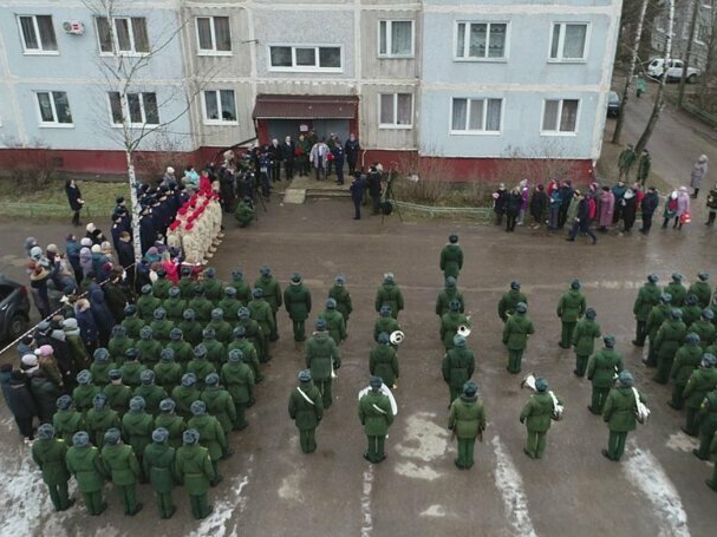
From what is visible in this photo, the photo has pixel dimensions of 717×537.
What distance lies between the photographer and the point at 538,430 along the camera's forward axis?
10561 mm

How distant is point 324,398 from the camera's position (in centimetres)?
1209

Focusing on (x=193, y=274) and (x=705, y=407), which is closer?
(x=705, y=407)

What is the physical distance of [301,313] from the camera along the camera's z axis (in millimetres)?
14201

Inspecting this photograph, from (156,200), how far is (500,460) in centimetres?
1237

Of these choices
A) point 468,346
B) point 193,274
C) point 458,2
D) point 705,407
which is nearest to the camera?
point 705,407

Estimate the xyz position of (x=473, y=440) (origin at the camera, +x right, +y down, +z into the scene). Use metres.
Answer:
(1.80, 2.70, 10.45)

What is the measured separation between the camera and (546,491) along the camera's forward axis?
33.8ft

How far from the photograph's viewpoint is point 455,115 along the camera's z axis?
76.7 feet

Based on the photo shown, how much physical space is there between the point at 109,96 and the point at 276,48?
20.0ft

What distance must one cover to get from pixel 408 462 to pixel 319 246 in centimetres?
935

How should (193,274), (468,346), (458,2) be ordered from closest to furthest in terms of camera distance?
1. (468,346)
2. (193,274)
3. (458,2)

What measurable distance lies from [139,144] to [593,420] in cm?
1892

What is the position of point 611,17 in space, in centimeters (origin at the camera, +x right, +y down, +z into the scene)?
(821, -817, 2146)

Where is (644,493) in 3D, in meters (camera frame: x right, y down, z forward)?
(4.44, 3.50, 10.23)

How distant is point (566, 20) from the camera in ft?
71.5

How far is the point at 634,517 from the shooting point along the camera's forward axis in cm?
979

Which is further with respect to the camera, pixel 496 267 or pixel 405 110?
pixel 405 110

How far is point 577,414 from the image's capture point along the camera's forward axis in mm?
12035

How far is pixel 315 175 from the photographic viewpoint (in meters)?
23.9

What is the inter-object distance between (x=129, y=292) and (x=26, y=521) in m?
6.16

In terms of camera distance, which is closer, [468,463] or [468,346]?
[468,463]

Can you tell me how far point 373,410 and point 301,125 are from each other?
1600cm
